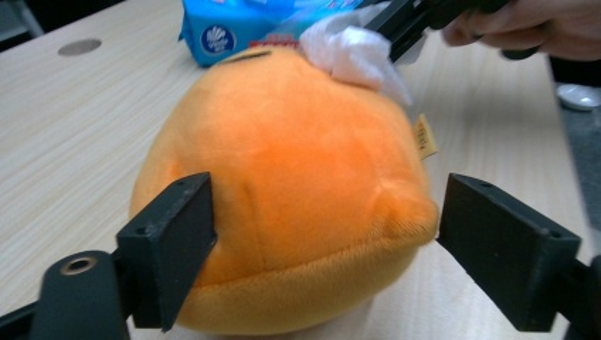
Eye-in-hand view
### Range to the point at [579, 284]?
It's 6.0 cm away.

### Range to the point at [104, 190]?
It's 20.8 cm away.

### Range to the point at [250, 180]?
It's 8.7 cm away.

